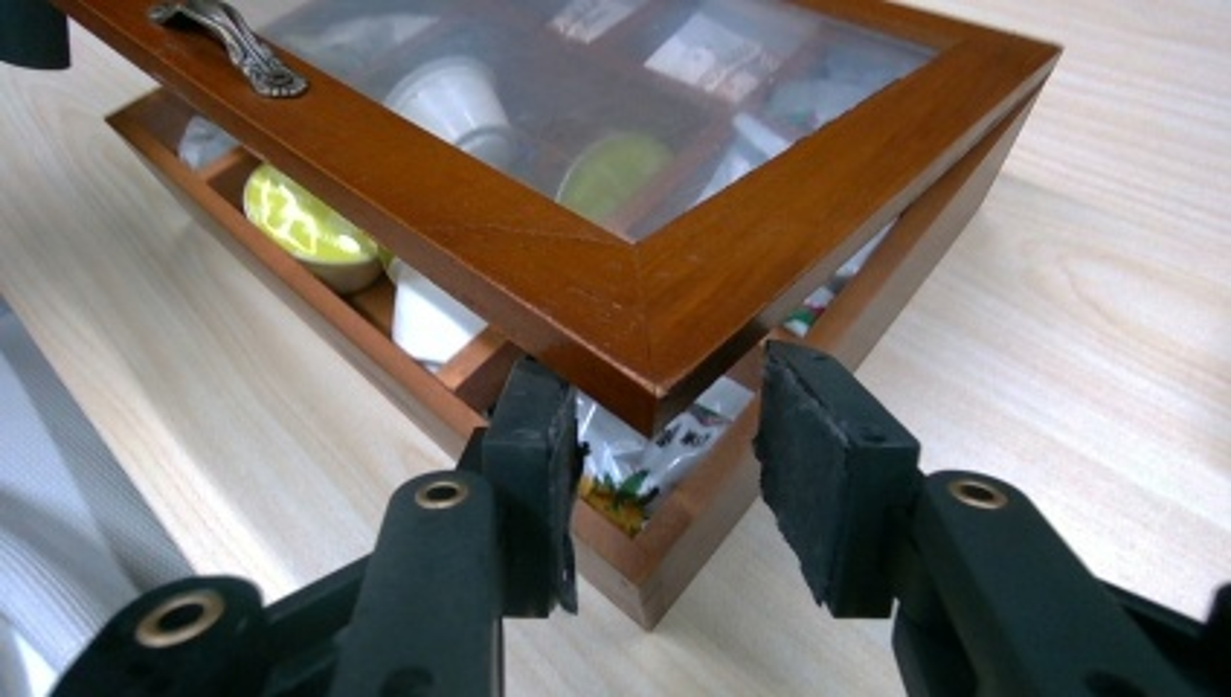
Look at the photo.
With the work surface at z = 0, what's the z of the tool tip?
I'd estimate 78 mm.
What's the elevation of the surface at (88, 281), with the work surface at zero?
It's 0 mm up.
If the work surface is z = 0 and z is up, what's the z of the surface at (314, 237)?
Its height is 39 mm.
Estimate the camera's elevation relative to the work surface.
The camera is at 175 mm.
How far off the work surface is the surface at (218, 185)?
Its height is 47 mm.
